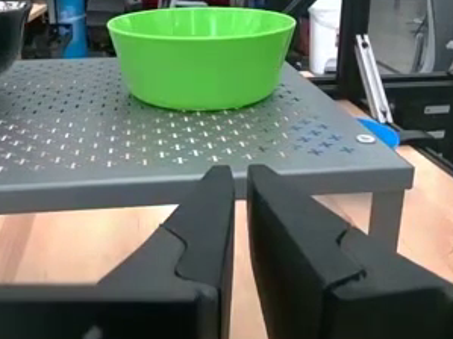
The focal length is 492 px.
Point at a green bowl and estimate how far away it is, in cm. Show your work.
Position in the image: (202, 57)
Endpoints: (118, 59), (284, 59)
Apparent size = 284 - 118 = 166 px
True size ≈ 9.8 cm
Distance from the camera = focal length * true size / apparent size = 492 * 9.8 / 166 = 29.0 cm
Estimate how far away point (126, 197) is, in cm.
20.5
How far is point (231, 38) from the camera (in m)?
0.262
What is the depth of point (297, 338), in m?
0.073
